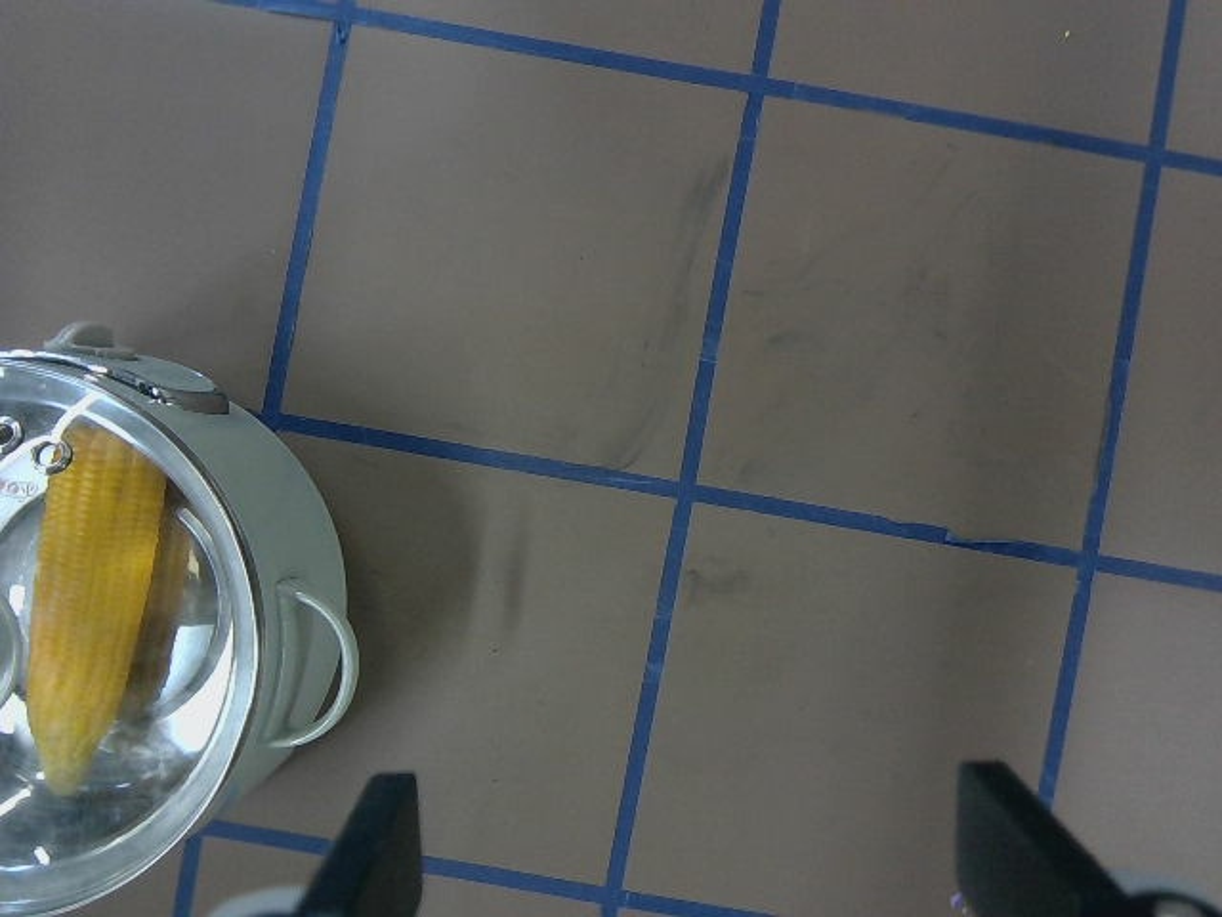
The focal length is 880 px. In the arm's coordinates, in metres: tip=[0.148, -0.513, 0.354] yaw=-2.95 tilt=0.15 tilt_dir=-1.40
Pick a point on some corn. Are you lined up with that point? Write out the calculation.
Corn: pixel (104, 501)
Spot straight below the gripper: (638, 592)
Gap right in the image ≈ -0.253 m
Gap up in the image ≈ 0.056 m
Image right, in the arm's axes = (cos(yaw), sin(yaw)) = (cos(-2.95), sin(-2.95)) = (-0.982, -0.190)
Image up, in the arm's axes = (-sin(yaw), cos(yaw)) = (0.190, -0.982)
Move = gap right * image right + gap up * image up = -0.253 * (-0.982, -0.190) + 0.056 * (0.190, -0.982) = (0.259, -0.007) m
Goal = tip + move = (0.148, -0.513) + (0.259, -0.007) = (0.407, -0.520) m
Length of the move = sqrt(0.259^2 + (-0.007)^2) = 0.259 m
Lined up (within 0.02 m)? 0.259 >= 0.02, so no
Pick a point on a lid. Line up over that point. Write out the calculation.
Lid: pixel (128, 660)
Spot straight below the gripper: (638, 592)
Gap right in the image ≈ -0.256 m
Gap up in the image ≈ -0.023 m
Image right, in the arm's axes = (cos(yaw), sin(yaw)) = (cos(-2.95), sin(-2.95)) = (-0.982, -0.190)
Image up, in the arm's axes = (-sin(yaw), cos(yaw)) = (0.190, -0.982)
Move = gap right * image right + gap up * image up = -0.256 * (-0.982, -0.190) + (-0.023) * (0.190, -0.982) = (0.247, 0.071) m
Goal = tip + move = (0.148, -0.513) + (0.247, 0.071) = (0.395, -0.442) m
Length of the move = sqrt(0.247^2 + 0.071^2) = 0.257 m
Lined up already (within 0.02 m)? 0.257 >= 0.02, so no
